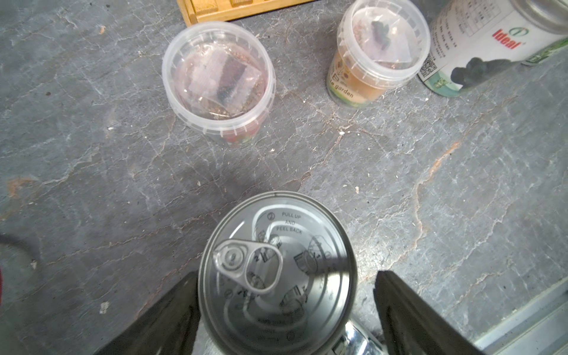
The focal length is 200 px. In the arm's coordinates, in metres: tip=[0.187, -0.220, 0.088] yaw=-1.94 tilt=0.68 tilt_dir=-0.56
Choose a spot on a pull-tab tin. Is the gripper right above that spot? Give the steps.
Pull-tab tin: at (276, 270)
Spot straight below the gripper: (287, 284)
Gap right in the picture: about -0.006 m
Gap up in the picture: about 0.007 m
Picture right, in the arm's axes = (cos(yaw), sin(yaw)) = (cos(-1.94), sin(-1.94)) = (-0.361, -0.933)
Picture up, in the arm's axes = (-sin(yaw), cos(yaw)) = (0.933, -0.361)
Move = gap right * picture right + gap up * picture up = -0.006 * (-0.361, -0.933) + 0.007 * (0.933, -0.361) = (0.009, 0.003) m
Goal = tip + move = (0.187, -0.220) + (0.009, 0.003) = (0.196, -0.217) m
Length of the move = sqrt(0.009^2 + 0.003^2) = 0.009 m
Lined up (within 0.02 m)? 0.009 < 0.02, so yes
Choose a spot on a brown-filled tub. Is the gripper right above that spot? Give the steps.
Brown-filled tub: at (378, 52)
Spot straight below the gripper: (287, 284)
Gap right in the picture: about 0.072 m
Gap up in the picture: about 0.141 m
Picture right, in the arm's axes = (cos(yaw), sin(yaw)) = (cos(-1.94), sin(-1.94)) = (-0.361, -0.933)
Picture up, in the arm's axes = (-sin(yaw), cos(yaw)) = (0.933, -0.361)
Move = gap right * picture right + gap up * picture up = 0.072 * (-0.361, -0.933) + 0.141 * (0.933, -0.361) = (0.106, -0.118) m
Goal = tip + move = (0.187, -0.220) + (0.106, -0.118) = (0.293, -0.338) m
Length of the move = sqrt(0.106^2 + (-0.118)^2) = 0.159 m
Lined up (within 0.02 m)? 0.159 >= 0.02, so no
